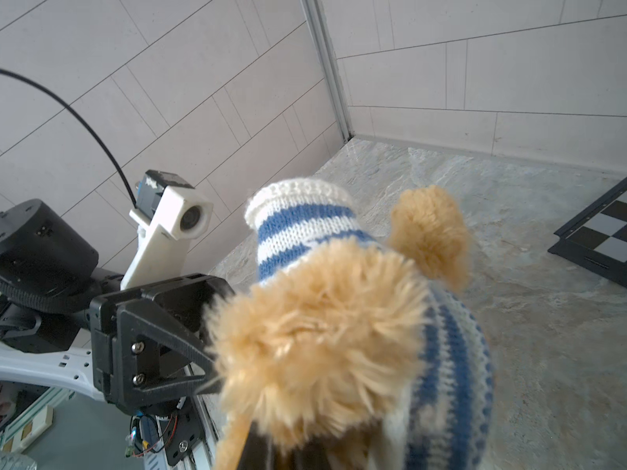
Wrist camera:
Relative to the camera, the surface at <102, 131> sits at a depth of 50.9 cm.
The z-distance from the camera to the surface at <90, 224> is 53.9 cm.
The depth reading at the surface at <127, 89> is 51.6 cm.
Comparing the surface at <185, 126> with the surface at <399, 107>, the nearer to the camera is the surface at <185, 126>.
